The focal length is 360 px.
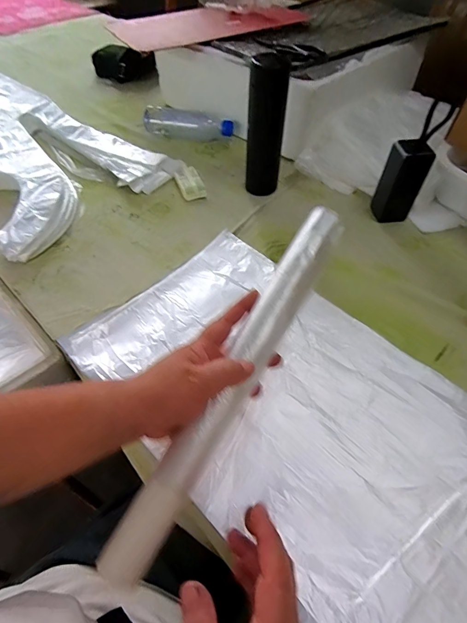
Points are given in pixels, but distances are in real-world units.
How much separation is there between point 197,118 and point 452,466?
32.24 inches

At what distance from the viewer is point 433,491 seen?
36.4cm

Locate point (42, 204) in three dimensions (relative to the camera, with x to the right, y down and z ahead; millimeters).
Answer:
(-337, -189, 630)

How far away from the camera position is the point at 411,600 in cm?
31.2

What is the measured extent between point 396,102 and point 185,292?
64.2cm

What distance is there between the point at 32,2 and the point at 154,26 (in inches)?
56.91

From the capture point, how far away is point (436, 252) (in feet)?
1.985

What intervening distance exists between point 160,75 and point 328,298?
78.7 centimetres

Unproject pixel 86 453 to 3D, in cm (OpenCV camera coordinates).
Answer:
(-12.5, 12.1, 30.4)

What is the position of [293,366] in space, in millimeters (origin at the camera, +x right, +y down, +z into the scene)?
(76, 70, 453)

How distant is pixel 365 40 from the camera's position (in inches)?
29.99

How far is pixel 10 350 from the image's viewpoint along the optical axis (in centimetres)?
58.4

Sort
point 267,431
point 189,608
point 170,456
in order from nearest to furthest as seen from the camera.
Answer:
point 189,608, point 170,456, point 267,431

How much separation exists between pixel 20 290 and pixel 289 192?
509 millimetres

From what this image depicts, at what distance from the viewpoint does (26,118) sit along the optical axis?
85.4 centimetres

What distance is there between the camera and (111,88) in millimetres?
1037

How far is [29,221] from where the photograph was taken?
0.607m

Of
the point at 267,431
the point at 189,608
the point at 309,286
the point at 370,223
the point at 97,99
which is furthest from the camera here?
the point at 97,99

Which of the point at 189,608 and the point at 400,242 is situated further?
the point at 400,242

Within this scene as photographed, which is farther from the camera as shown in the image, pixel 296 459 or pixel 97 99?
pixel 97 99

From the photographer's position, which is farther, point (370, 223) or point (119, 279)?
point (370, 223)

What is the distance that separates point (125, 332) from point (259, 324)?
0.230m

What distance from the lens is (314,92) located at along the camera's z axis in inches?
25.70
